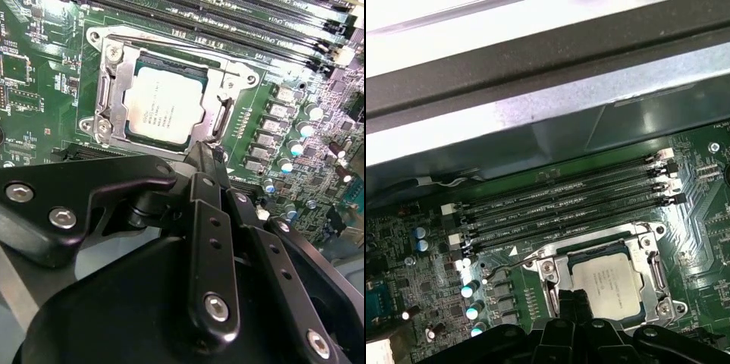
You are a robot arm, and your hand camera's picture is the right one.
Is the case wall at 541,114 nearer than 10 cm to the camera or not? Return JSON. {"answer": true}
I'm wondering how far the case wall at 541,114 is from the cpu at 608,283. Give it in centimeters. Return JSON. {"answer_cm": 16.2}
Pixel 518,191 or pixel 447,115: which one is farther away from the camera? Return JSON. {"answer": "pixel 518,191"}
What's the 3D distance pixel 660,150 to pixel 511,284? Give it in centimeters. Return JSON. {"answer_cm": 13.5}
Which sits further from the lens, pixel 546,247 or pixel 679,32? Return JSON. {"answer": "pixel 546,247"}
